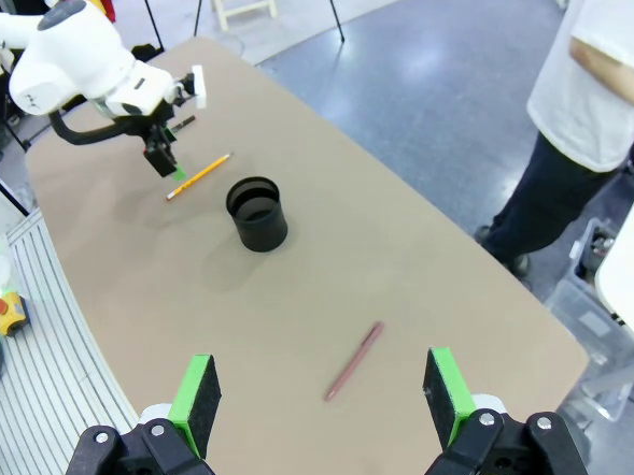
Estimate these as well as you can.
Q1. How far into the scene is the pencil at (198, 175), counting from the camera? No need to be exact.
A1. 72 centimetres.

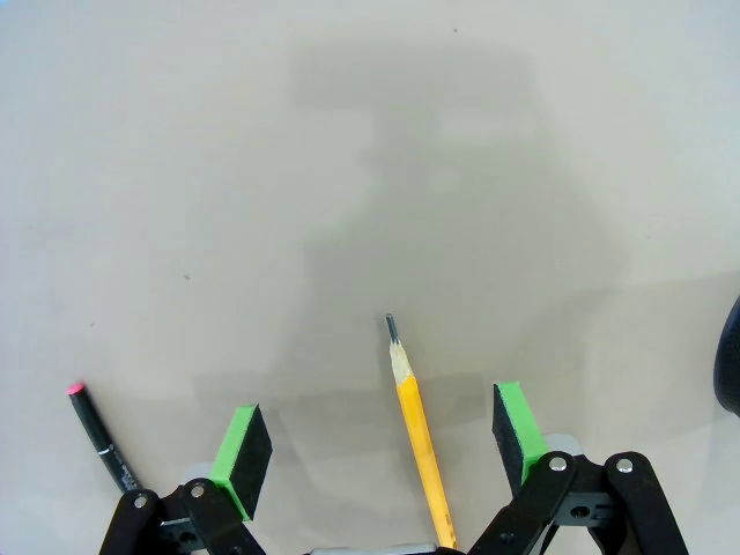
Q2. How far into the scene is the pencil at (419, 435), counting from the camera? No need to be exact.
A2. 15 centimetres.

